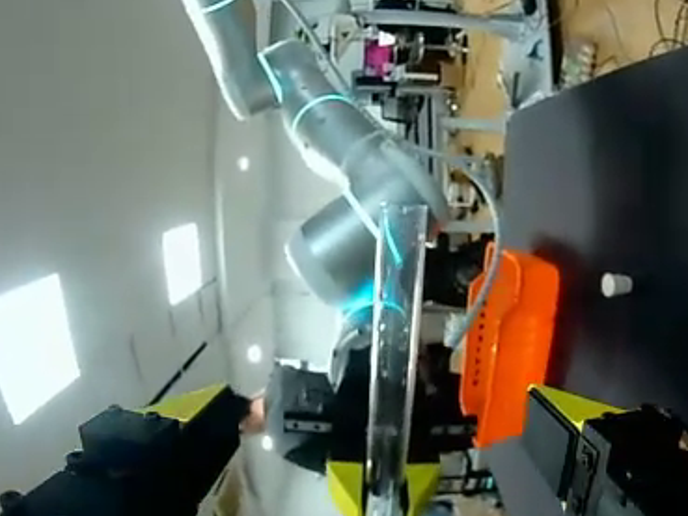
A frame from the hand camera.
### Given 3 meters, is the point at (442, 259) nearer the camera than that?
[A] Yes [B] No
A

### the point at (532, 207) vs the point at (181, 79), which is further away
[A] the point at (532, 207) [B] the point at (181, 79)
B

### How far from the point at (549, 41) is the point at (174, 107)?
[A] 2.84 meters [B] 5.57 meters [C] 21.49 meters [D] 10.94 meters
A

### Using depth, how far is the point at (174, 254) from the point at (442, 259)?
[A] 2.30 meters [B] 4.55 meters [C] 6.39 meters [D] 3.23 meters
A

### How far does the point at (549, 41) lie from the point of view of this shot?
[A] 1.65 meters [B] 0.47 meters [C] 3.07 meters [D] 0.88 meters
A

### Is the distance from the camera to the point at (239, 304) greater than the distance to the point at (174, 107)?
[A] No [B] Yes
B

### What's the distance from my viewpoint to the point at (174, 254)?
[A] 3.07 meters [B] 1.65 meters [C] 5.72 meters [D] 0.89 meters
A

### If you stretched a string from the point at (532, 207) straight to the point at (181, 79), how long would it be?
[A] 3.34 meters [B] 0.34 meters [C] 0.73 meters [D] 1.56 meters
A

